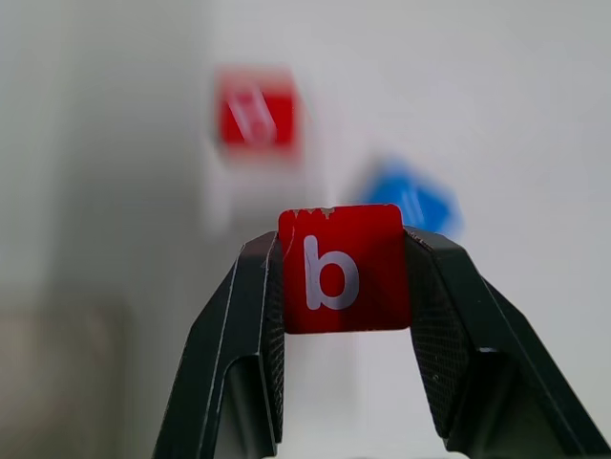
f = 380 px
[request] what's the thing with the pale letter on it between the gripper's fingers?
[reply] it's a red block with a letter b on its face.
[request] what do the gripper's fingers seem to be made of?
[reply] black plastic, by the look of it
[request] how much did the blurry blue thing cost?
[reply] can't tell from the photo
[request] Say which is nearer to the lens: the blue block near (410, 206) or pixel (278, 437).
[reply] Pixel (278, 437) is closest.
